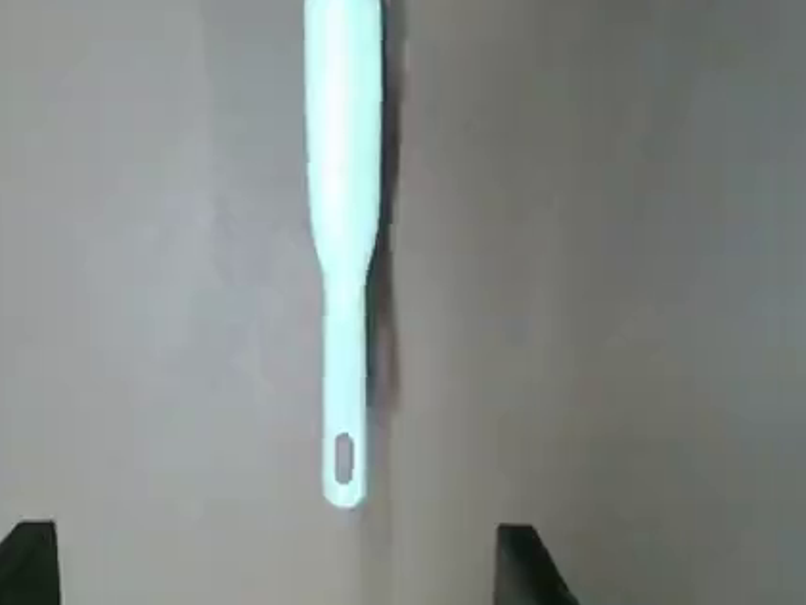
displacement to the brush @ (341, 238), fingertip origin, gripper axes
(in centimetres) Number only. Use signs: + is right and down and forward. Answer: +1.5, -5.0, +25.7
